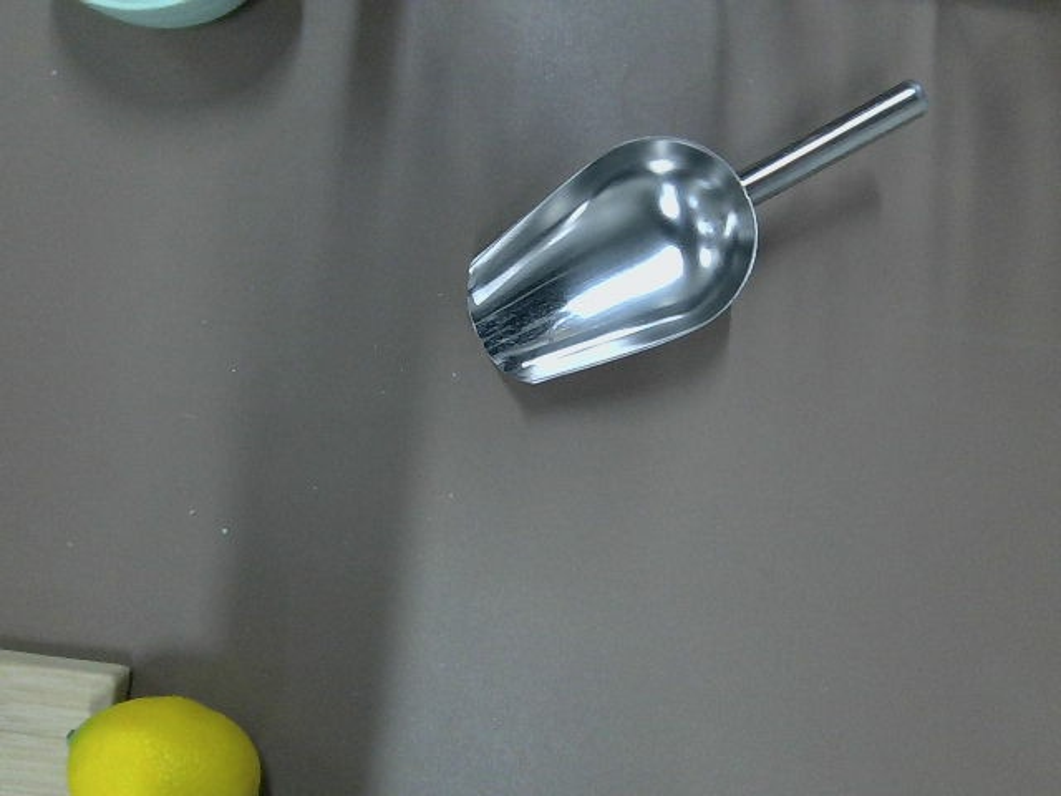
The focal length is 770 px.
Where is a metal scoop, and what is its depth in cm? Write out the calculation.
Pixel: (614, 267)
Edge pixels: (485, 352), (845, 112)
Apparent size = √((845 − 485)² + (352 − 112)²) = 433 px
True size ≈ 23.5 cm
Distance from the camera = focal length × true size ÷ apparent size = 770 × 23.5 ÷ 433 = 41.8 cm
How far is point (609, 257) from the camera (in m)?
0.382
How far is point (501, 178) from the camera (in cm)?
41.1
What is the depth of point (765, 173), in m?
0.367
